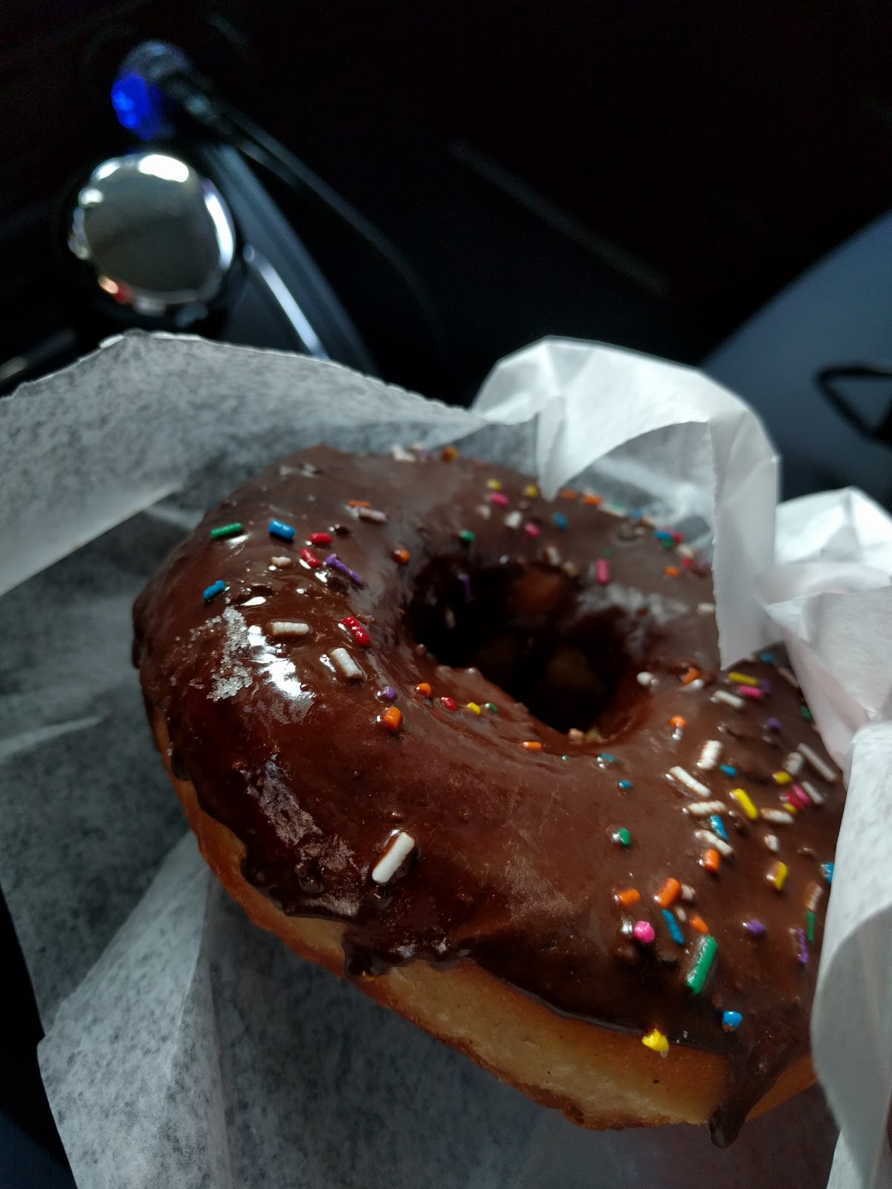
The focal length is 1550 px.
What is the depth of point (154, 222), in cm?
41.5
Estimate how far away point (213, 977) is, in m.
0.338
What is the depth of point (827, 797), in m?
0.352
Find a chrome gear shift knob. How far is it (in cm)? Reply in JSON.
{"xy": [152, 235], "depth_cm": 41.5}
